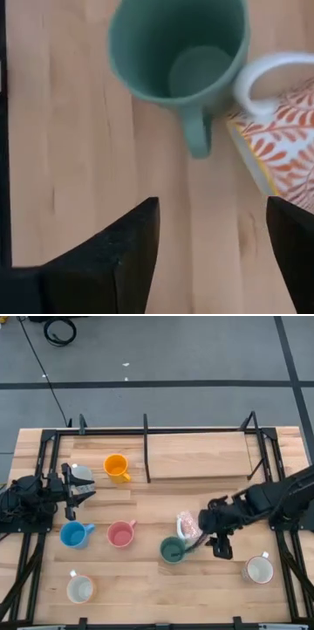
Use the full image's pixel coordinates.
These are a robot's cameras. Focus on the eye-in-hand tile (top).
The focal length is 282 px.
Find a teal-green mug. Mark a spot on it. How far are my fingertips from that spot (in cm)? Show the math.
Where the fingertips would meet: at (218, 205), depth ≈ 10.9 cm
Teal-green mug: at (179, 52), depth ≈ 25.0 cm
Forward = object depth − fingertip depth = 25.0 − 10.9 = 14.1 cm
Right of the fingertips ≈ -2.1 cm
Down from the fingertips ≈ -11.2 cm
Distance = √(forward² + right² + down²) = √(14.1² + (-2.1)² + (-11.2)²) = 18.1 cm
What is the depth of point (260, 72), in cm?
16.3
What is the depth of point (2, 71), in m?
0.298
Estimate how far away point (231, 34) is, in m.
0.209
